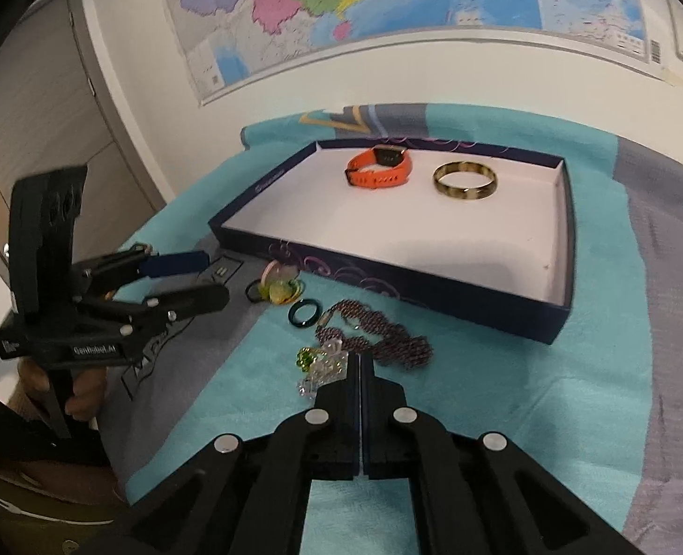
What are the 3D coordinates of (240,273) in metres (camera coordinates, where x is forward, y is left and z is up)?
(0.239, 0.087, 0.004)

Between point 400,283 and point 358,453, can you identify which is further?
point 400,283

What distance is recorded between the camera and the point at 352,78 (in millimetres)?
367

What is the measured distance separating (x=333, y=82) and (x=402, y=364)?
44.3cm

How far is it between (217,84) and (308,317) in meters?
0.663

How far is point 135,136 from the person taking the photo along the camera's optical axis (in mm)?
994

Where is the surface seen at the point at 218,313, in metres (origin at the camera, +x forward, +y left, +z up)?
(0.212, 0.098, -0.028)

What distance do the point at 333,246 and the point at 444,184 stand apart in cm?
11.0

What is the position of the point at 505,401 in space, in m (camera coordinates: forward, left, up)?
(0.111, -0.077, -0.058)

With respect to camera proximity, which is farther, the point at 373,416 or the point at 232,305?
the point at 232,305

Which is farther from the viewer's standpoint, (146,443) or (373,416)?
(146,443)

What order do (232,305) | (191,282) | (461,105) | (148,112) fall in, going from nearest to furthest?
1. (232,305)
2. (191,282)
3. (461,105)
4. (148,112)

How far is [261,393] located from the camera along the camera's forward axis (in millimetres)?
153

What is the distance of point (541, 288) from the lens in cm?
14.5

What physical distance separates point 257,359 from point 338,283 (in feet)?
0.244

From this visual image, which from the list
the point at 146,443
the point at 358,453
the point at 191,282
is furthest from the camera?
the point at 191,282

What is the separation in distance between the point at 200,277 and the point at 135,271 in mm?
74

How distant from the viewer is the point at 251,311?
20.2cm

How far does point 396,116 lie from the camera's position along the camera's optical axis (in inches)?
13.94

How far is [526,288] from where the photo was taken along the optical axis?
0.489ft

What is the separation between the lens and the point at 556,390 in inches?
4.06

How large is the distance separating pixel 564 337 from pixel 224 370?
0.207 m

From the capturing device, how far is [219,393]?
0.524 ft
